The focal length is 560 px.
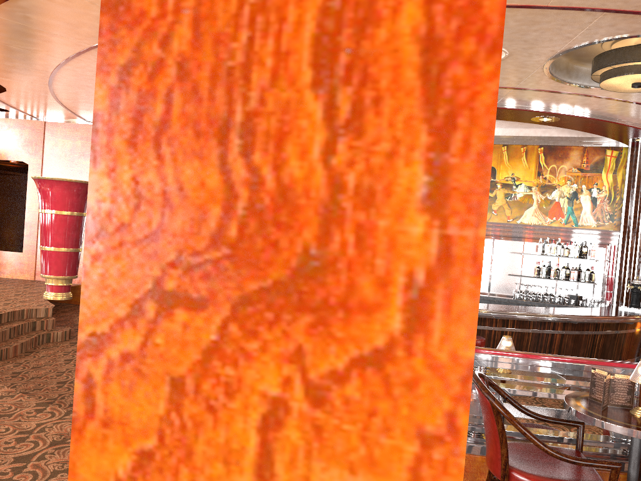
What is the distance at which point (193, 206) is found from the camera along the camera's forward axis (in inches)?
18.5

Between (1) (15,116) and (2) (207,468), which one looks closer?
(2) (207,468)

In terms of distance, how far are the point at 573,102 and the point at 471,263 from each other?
705cm

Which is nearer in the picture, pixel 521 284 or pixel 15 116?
pixel 521 284

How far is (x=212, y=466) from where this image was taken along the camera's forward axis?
47cm

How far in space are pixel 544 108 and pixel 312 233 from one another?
7.29m

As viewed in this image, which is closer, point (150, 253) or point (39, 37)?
point (150, 253)

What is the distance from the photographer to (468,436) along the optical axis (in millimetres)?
3015

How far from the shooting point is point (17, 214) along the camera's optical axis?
57.5 feet

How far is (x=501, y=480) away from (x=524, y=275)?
24.7 ft

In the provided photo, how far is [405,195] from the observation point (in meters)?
0.43

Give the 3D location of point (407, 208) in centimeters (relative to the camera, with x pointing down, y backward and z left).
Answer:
(-3, -43, -7)

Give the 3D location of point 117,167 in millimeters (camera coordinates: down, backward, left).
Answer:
(-70, -483, 176)

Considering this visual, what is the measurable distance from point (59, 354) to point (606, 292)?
8143 millimetres

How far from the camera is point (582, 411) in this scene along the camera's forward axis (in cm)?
251

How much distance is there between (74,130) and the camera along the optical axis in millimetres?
10913

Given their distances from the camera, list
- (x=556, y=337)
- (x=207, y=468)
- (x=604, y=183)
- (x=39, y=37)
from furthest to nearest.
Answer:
(x=604, y=183), (x=556, y=337), (x=39, y=37), (x=207, y=468)

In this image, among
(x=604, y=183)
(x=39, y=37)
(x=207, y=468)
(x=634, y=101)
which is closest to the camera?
(x=207, y=468)

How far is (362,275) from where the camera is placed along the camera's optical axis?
439 millimetres

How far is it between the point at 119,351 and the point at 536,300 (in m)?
9.46

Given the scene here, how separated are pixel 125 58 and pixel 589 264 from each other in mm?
9810

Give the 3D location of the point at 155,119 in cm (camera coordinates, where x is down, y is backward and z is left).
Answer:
(-11, -47, 14)

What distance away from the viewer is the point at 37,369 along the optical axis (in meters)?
6.32
